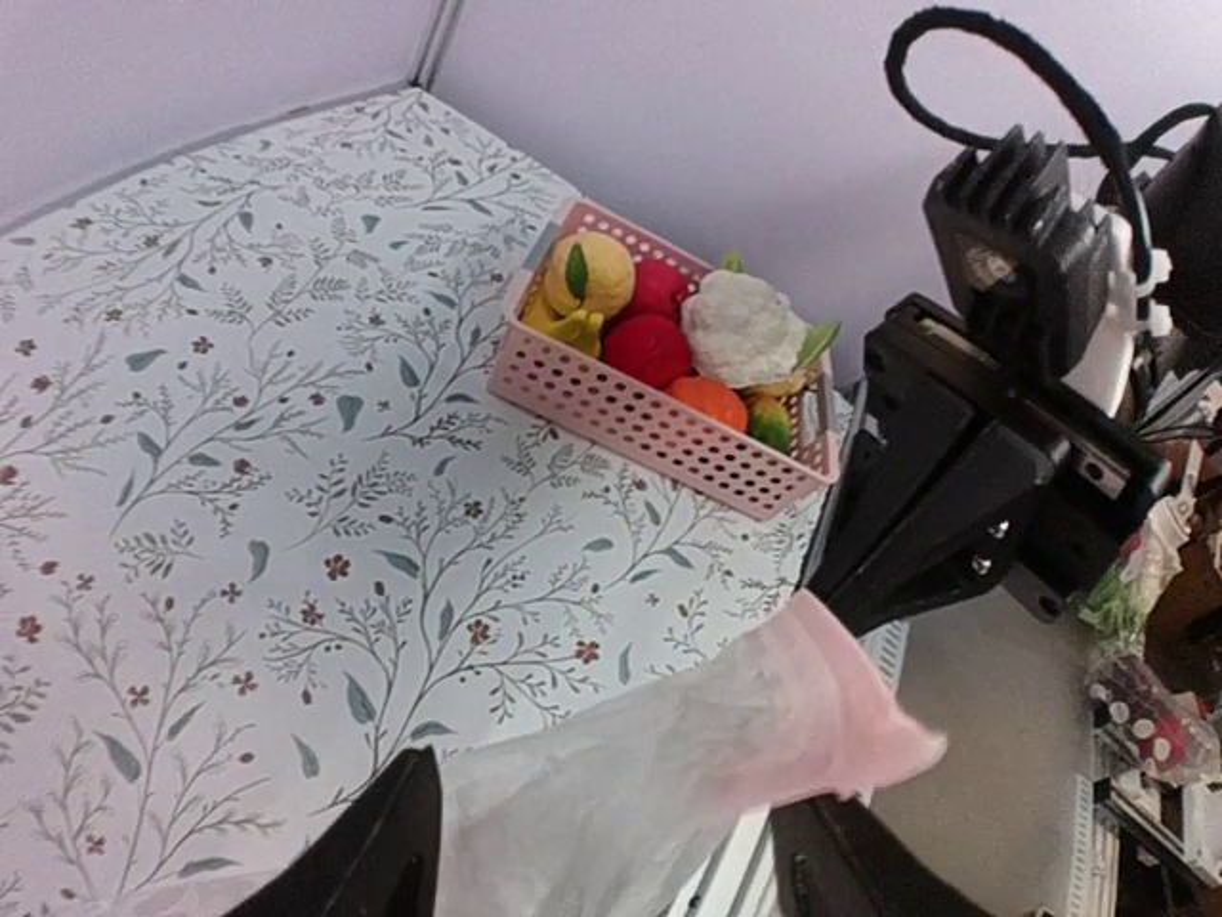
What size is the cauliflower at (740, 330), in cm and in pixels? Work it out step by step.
Real span ≈ 10.6 cm
Edges: (682, 305), (796, 355)
Apparent span = √((796 − 682)² + (355 − 305)²) = 124 px
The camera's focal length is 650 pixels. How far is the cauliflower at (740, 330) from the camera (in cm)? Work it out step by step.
Depth = focal length × real span ÷ apparent span = 650 × 10.6 ÷ 124 = 55.6 cm
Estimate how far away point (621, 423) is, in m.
0.496
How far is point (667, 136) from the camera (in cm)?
73.3
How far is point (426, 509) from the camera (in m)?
0.422
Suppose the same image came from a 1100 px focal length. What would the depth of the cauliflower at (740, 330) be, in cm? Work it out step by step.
Depth = focal length × real span ÷ apparent span = 1100 × 10.6 ÷ 124 = 94.0 cm
